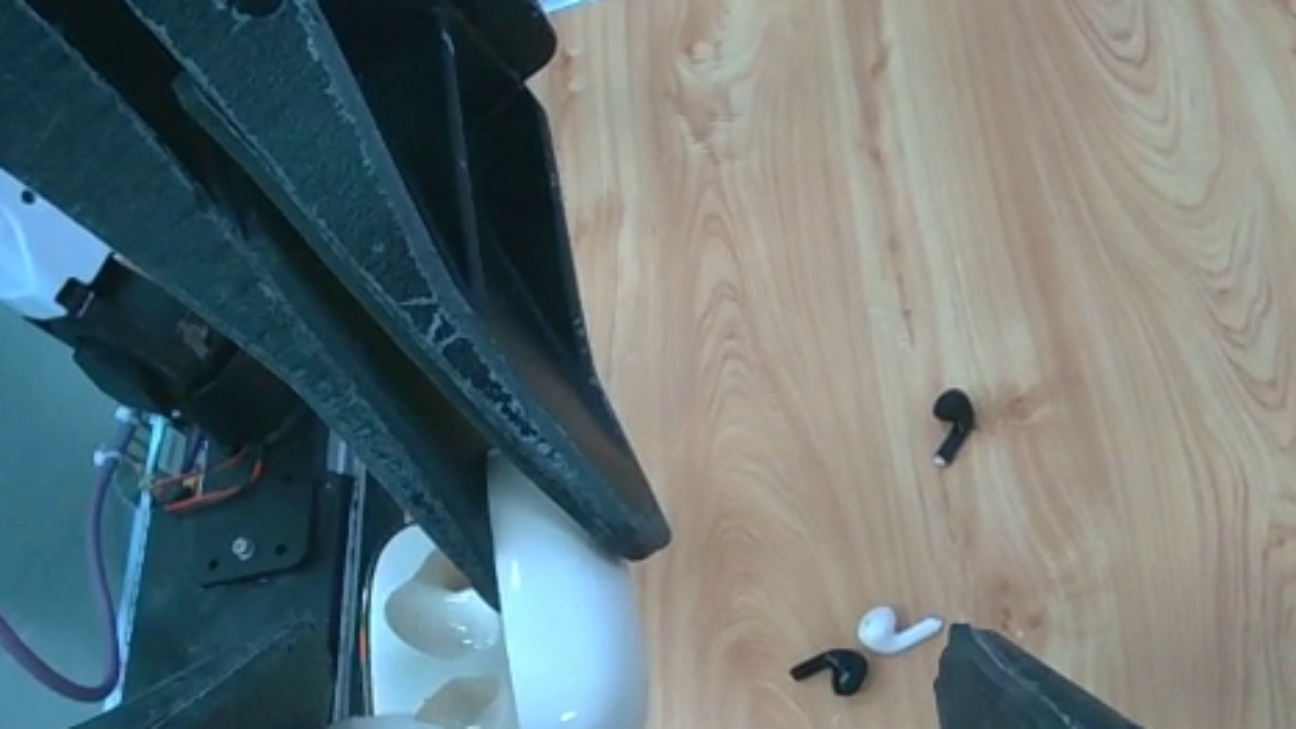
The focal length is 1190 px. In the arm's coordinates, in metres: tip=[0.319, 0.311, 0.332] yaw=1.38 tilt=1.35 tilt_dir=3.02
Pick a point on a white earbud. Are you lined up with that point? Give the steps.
White earbud: pixel (887, 638)
Where the gripper would land if lowered straight down: (619, 658)
Offset right in the image ≈ -0.002 m
Offset up in the image ≈ 0.115 m
Image right, in the arm's axes = (cos(yaw), sin(yaw)) = (cos(1.38), sin(1.38)) = (0.190, 0.982)
Image up, in the arm's axes = (-sin(yaw), cos(yaw)) = (-0.982, 0.190)
Move = offset right × image right + offset up × image up = -0.002 × (0.190, 0.982) + 0.115 × (-0.982, 0.190) = (-0.113, 0.020) m
Goal = tip + move = (0.319, 0.311) + (-0.113, 0.020) = (0.206, 0.331) m
Distance to move = √((-0.113)² + 0.020²) = 0.115 m
Lined up (within 0.02 m)? 0.115 ≥ 0.02, so no
